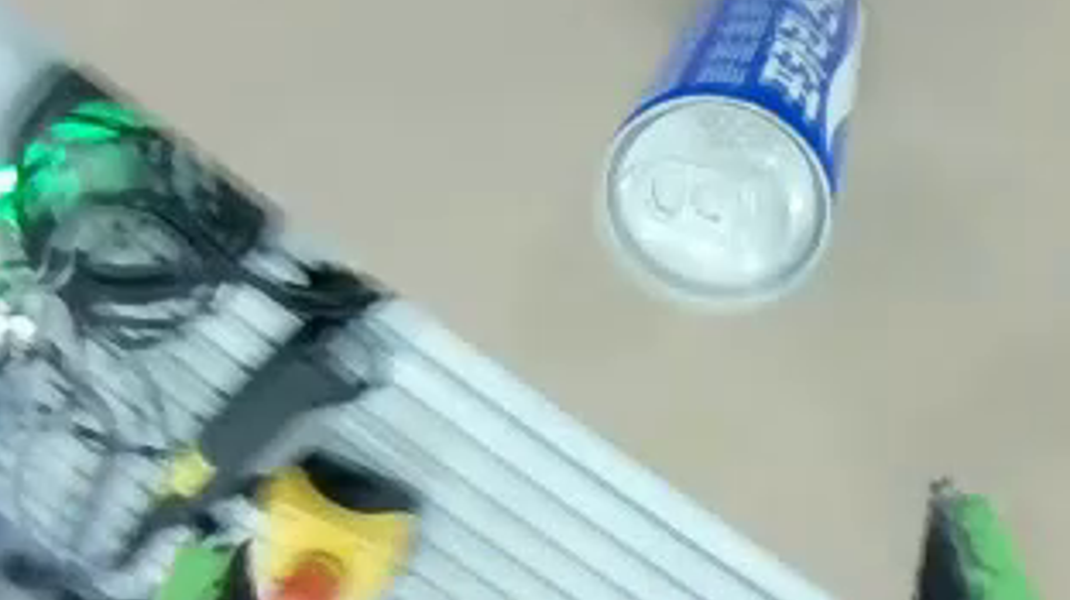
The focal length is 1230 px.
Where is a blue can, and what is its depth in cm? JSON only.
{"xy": [735, 135], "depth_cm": 26.2}
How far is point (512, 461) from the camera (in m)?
0.687
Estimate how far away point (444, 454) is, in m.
0.696
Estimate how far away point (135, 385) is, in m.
0.694
